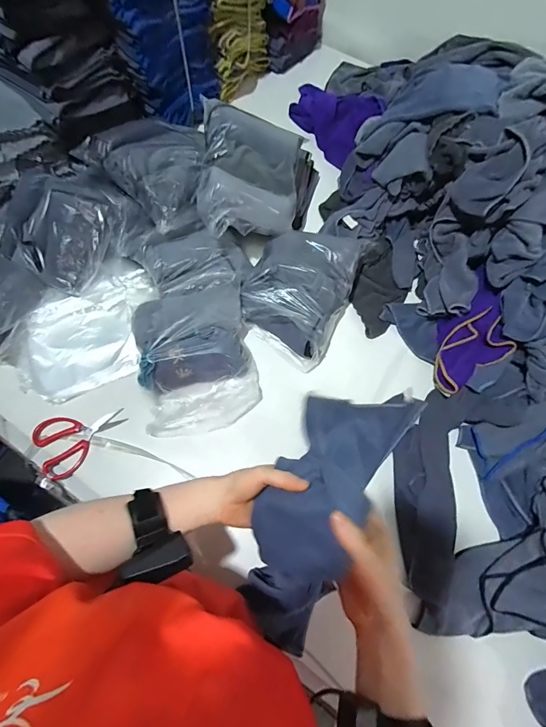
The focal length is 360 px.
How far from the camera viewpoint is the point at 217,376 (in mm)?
587

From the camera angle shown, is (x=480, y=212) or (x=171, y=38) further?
(x=171, y=38)

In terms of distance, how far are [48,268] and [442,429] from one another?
0.705m

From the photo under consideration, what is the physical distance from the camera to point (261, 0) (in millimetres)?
757

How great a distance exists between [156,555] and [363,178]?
71.9cm

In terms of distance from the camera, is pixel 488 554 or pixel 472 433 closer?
pixel 488 554

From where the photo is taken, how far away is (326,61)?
95.2cm

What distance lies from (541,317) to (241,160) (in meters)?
0.534

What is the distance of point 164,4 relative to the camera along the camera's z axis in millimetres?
622

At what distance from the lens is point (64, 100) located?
62.3cm

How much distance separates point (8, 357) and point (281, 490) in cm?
53.7

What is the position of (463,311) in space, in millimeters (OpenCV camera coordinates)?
(309, -84, 581)

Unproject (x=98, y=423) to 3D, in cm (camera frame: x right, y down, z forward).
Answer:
(-28.8, 9.8, 59.2)

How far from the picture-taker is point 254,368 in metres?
0.619

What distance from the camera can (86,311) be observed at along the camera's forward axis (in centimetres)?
64.0

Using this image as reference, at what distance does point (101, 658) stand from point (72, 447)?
405 mm

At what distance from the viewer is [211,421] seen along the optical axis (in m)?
0.576

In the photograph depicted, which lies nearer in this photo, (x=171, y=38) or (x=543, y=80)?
(x=543, y=80)

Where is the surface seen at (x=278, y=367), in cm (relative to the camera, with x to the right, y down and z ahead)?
(0.9, 0.7, 64.0)

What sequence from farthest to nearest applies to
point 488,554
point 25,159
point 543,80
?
1. point 25,159
2. point 543,80
3. point 488,554

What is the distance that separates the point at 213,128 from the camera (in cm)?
59.0

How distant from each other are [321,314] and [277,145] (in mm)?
308

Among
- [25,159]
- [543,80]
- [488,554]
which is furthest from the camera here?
[25,159]
